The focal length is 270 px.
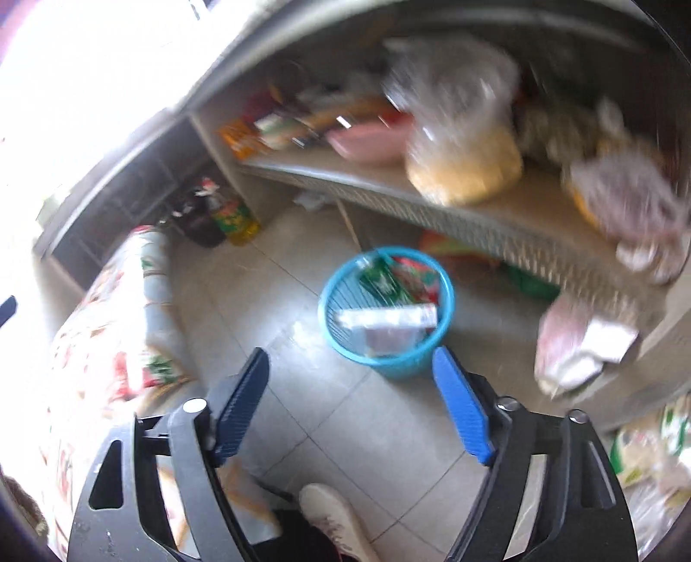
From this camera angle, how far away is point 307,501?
429mm

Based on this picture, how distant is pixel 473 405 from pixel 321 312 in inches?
18.27

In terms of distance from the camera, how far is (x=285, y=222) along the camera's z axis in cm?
117.6

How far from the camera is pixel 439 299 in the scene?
1.725ft

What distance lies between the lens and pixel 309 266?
36.99 inches

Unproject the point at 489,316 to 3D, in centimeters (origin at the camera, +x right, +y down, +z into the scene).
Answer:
(35.1, 8.2, 62.4)

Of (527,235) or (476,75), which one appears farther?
(527,235)

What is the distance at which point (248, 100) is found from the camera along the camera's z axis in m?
0.85

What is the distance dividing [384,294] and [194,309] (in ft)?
2.95

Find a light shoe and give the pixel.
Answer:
[332, 519]

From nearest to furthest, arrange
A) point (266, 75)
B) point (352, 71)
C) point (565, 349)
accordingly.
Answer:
point (565, 349) < point (352, 71) < point (266, 75)

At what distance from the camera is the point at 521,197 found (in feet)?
1.15

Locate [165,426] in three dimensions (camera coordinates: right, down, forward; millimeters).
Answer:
(-64, 48, 64)

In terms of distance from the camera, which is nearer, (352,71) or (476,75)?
(476,75)

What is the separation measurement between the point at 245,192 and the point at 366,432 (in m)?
1.05

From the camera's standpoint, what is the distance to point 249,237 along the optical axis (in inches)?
46.93

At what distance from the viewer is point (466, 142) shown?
1.044ft

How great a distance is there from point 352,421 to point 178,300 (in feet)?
3.40
